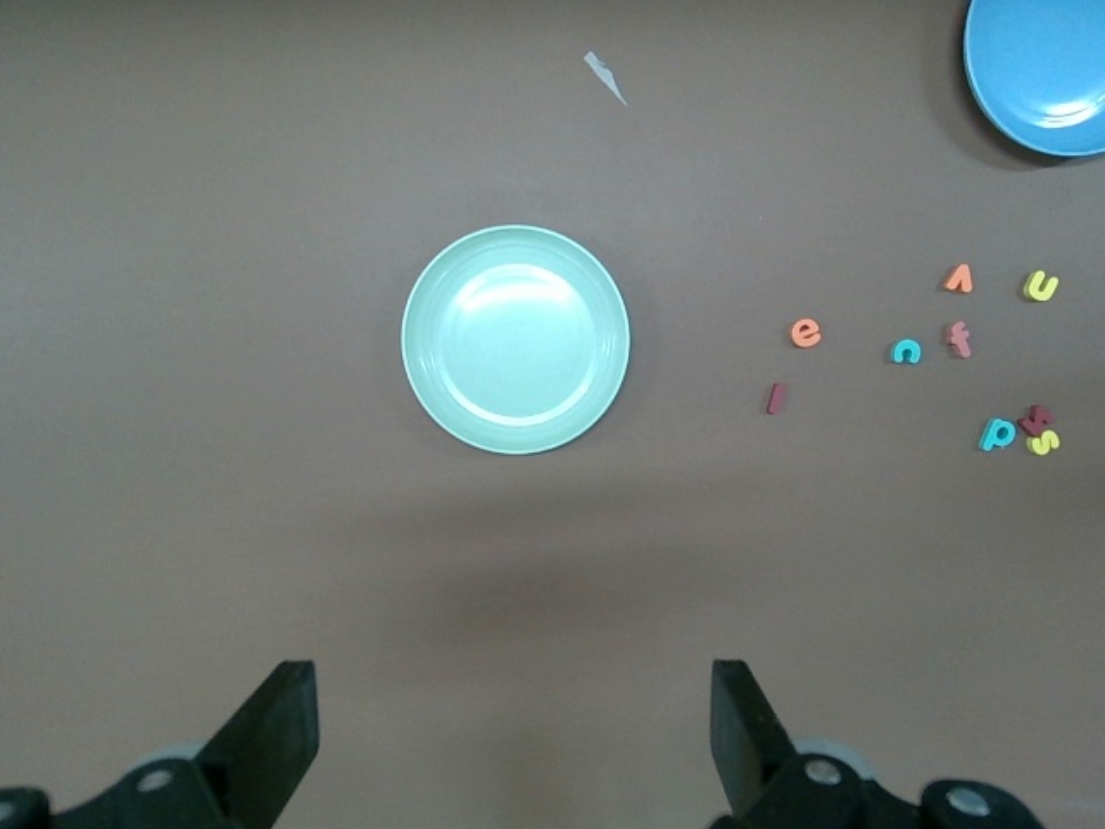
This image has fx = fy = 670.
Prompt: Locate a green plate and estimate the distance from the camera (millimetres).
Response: 515,339, 599 millimeters

